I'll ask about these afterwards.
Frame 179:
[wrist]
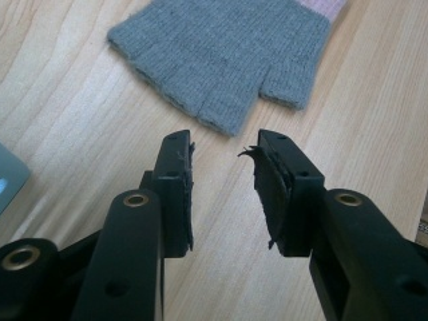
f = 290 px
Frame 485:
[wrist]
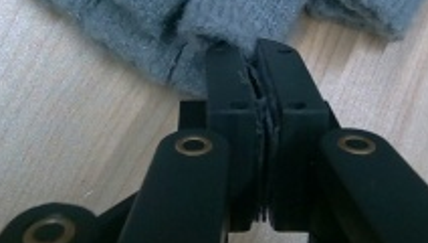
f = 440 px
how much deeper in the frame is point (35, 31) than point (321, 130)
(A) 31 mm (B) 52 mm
(A)
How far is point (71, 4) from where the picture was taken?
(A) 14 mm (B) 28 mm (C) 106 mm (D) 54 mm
(C)
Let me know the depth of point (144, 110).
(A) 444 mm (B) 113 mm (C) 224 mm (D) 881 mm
(B)
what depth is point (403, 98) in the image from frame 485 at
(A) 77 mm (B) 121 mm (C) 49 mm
(B)
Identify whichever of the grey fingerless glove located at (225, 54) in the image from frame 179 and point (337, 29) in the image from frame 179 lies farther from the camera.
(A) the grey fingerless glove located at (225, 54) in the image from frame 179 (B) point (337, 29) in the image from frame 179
(B)
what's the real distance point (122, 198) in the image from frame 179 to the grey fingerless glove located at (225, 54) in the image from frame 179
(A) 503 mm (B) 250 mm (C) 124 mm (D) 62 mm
(C)
